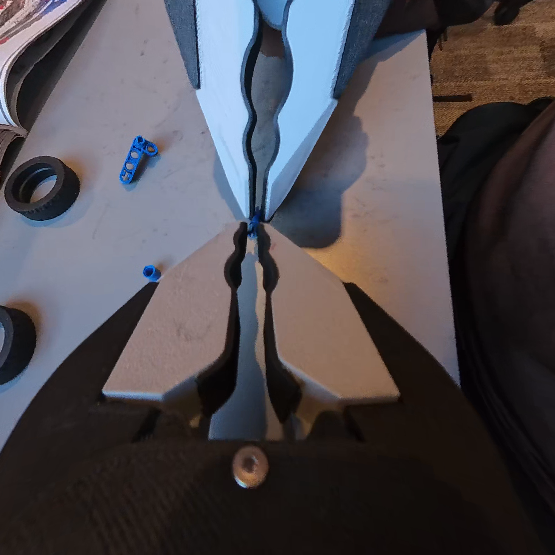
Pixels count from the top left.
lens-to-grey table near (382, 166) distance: 179 mm
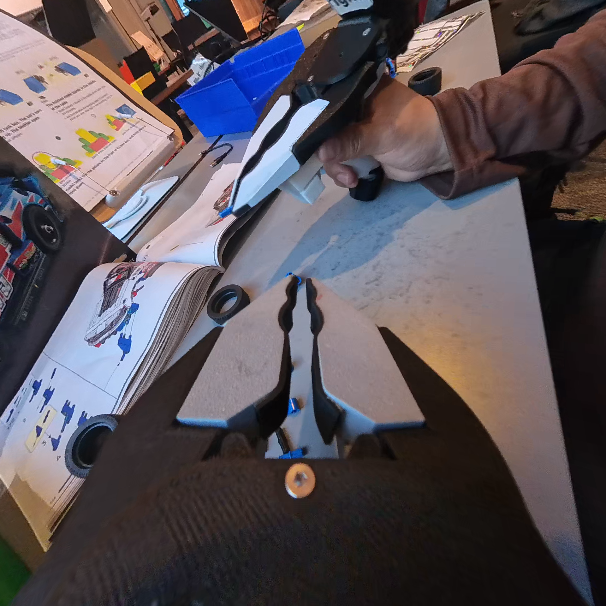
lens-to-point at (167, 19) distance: 4647 mm
